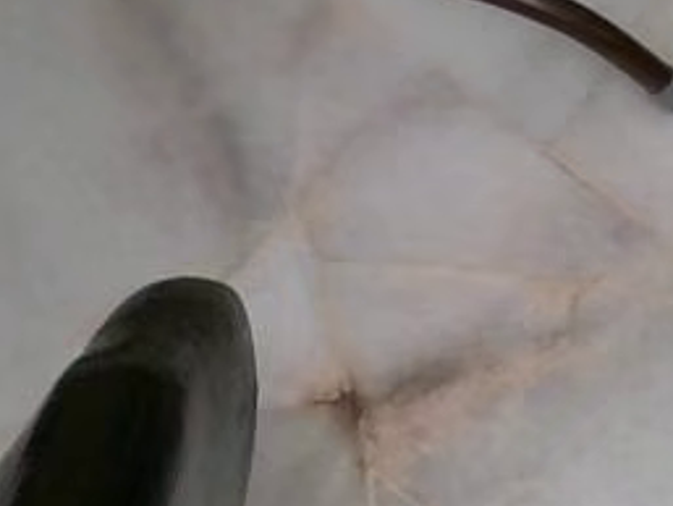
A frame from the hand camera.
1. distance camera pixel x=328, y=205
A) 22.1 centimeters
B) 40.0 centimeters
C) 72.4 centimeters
C) 72.4 centimeters
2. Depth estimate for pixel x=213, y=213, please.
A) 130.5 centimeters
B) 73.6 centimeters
B) 73.6 centimeters
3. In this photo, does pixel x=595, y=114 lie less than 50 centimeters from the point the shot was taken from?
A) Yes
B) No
B) No
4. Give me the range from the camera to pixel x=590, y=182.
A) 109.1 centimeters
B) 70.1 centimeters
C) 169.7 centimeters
B) 70.1 centimeters
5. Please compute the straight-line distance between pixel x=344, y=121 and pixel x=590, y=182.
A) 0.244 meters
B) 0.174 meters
B) 0.174 meters
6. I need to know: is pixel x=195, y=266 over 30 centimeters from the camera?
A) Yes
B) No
A) Yes
